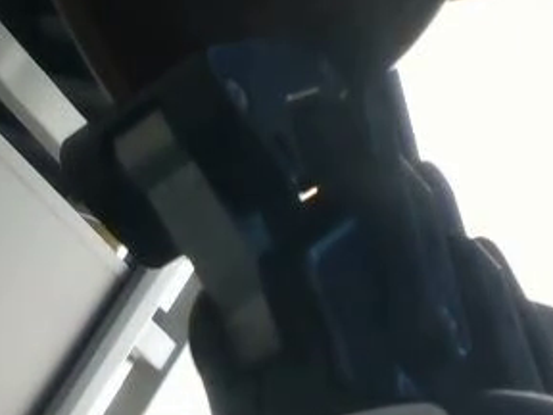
[INFO] distance from camera to the surface at x=517, y=143: 6.8 feet
[INFO] closest between the surface at x=507, y=14 and the surface at x=0, y=173: the surface at x=0, y=173
[INFO] sensor-to-surface at x=0, y=143 distance: 5.6 feet
[INFO] point-to-point distance the surface at x=39, y=377–the surface at x=0, y=173: 1.2 feet
[INFO] depth to the surface at x=488, y=33: 7.2 feet
[INFO] the surface at x=507, y=14 distance from the surface at x=517, y=143: 0.8 feet
[INFO] real distance the surface at x=488, y=33 to the surface at x=66, y=289: 3.0 feet
